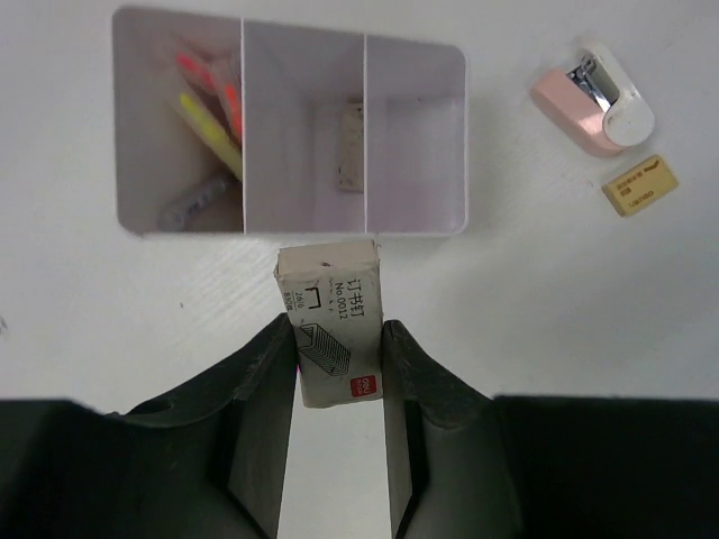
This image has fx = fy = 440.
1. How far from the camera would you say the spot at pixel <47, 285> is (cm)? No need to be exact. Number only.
34
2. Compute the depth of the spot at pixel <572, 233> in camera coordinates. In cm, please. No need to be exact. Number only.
27
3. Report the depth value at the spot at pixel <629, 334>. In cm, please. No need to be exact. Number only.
27
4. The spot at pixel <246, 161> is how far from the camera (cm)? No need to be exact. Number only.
19
